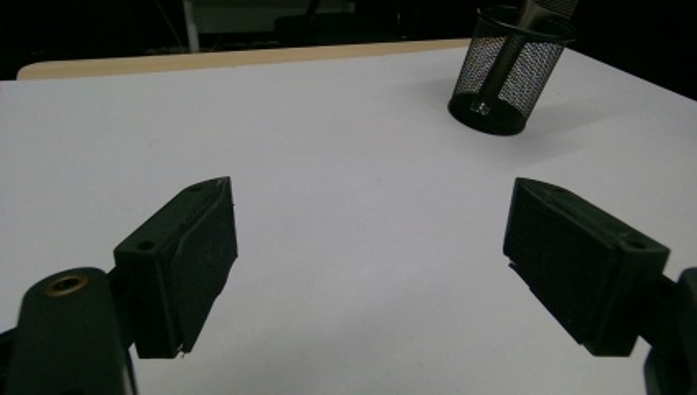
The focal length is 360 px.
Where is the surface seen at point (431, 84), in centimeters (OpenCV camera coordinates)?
(10.1, -13.7, 43.3)

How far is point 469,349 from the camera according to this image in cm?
18.1

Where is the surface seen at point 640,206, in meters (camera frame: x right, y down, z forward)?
(0.246, 0.007, 0.298)

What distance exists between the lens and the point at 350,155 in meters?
0.297

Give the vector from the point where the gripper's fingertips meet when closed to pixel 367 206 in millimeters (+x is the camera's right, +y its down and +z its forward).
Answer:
(3, 4, 141)

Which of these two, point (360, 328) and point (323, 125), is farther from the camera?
point (323, 125)

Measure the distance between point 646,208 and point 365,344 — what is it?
0.279 metres

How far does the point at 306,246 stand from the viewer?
0.713ft

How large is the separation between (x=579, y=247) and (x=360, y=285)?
13.7 cm

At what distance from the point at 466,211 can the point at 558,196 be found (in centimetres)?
17.8

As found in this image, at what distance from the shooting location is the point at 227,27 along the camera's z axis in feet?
5.230

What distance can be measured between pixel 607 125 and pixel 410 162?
276 millimetres

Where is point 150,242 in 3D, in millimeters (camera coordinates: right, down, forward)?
(-39, 9, 70)

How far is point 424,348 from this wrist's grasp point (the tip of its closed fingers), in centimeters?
10.3

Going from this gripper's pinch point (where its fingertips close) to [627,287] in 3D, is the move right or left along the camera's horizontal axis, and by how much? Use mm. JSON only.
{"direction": "right", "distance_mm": 45}

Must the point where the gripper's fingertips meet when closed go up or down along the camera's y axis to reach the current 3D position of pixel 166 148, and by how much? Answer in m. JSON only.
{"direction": "up", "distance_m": 0.039}

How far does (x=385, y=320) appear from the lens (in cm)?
18.7

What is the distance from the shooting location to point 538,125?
0.387 metres

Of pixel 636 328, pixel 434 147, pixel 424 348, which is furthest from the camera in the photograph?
pixel 434 147

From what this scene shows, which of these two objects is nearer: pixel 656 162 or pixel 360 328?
pixel 360 328

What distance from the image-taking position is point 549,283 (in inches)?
3.41

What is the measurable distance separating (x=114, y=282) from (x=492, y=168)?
30.0 centimetres

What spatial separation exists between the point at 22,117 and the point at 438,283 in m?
0.329

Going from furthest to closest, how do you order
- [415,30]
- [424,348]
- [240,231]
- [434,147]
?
[415,30], [434,147], [240,231], [424,348]

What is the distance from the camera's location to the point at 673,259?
25.4cm

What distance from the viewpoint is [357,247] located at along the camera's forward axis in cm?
22.2
